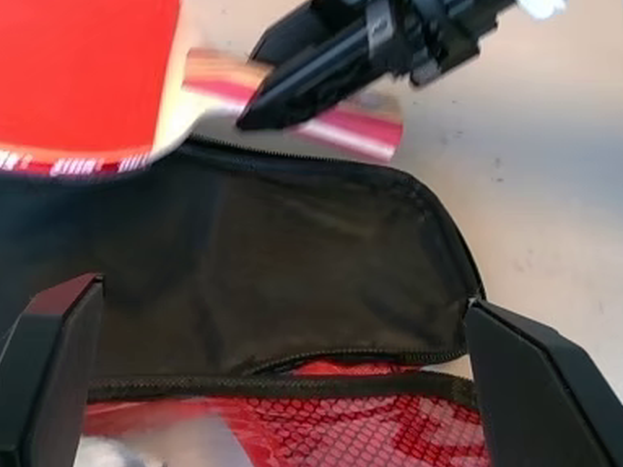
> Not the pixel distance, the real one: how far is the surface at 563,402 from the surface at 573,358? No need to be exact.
about 1 cm
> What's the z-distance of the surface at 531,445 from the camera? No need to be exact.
about 10 cm
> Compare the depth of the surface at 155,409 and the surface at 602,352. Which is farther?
the surface at 602,352
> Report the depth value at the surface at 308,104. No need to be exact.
about 28 cm
